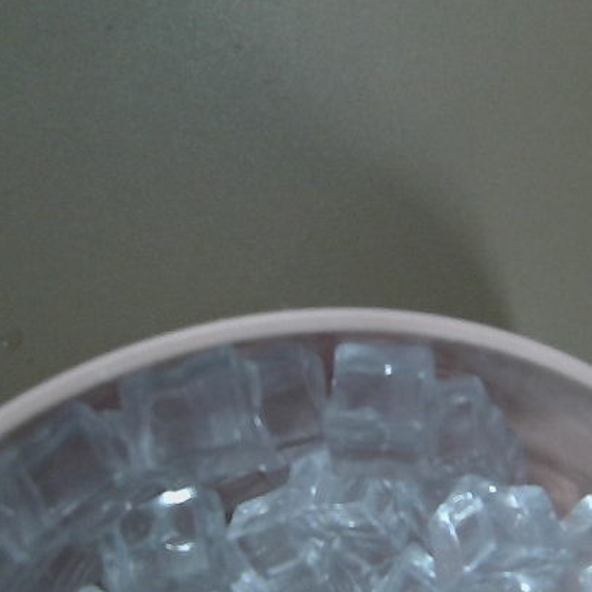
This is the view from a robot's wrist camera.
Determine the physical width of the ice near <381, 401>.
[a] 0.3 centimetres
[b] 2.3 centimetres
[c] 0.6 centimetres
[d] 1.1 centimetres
b
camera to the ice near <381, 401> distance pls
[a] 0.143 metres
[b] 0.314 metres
a
